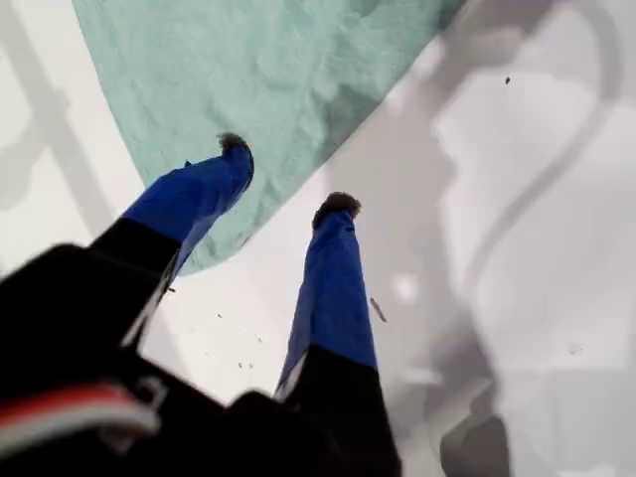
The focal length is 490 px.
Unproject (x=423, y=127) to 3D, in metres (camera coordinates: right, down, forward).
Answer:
(0.057, -0.059, 0.257)

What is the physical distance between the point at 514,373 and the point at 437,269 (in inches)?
2.80

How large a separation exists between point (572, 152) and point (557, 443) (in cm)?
16.2

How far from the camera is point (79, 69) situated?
13.24 inches

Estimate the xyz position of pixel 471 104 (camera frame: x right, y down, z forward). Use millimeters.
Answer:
(78, -67, 245)

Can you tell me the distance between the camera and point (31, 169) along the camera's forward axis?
38.3 cm

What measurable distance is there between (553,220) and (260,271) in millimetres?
178

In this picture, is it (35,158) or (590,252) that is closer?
(590,252)

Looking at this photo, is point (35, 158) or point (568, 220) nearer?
point (568, 220)

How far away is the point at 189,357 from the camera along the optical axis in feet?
1.21

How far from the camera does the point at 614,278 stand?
0.24 meters

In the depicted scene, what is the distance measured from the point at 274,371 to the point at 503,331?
156 millimetres

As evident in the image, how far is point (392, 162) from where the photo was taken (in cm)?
27.0

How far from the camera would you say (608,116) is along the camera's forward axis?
223 mm

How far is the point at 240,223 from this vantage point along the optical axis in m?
0.32

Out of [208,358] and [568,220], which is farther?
[208,358]

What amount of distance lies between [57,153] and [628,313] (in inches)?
15.09

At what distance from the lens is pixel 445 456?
0.31 meters

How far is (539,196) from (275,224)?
0.501ft

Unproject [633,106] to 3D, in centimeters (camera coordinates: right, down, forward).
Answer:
(14.1, -5.9, 21.8)

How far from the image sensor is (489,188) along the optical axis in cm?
25.3
